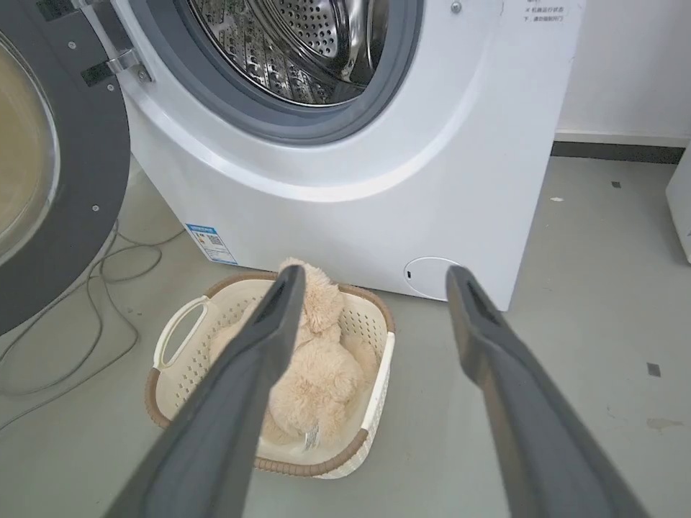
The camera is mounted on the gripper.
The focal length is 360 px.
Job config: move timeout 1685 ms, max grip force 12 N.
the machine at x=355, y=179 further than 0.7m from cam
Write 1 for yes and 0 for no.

0

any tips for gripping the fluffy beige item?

Pinch a thick part, lift gently

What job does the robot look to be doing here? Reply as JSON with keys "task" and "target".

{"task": "load or unload laundry", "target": "washing machine"}

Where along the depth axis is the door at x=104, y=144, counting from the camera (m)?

0.471m

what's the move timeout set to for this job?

1685 ms

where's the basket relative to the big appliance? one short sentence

The basket is on the floor in front of the washing machine.

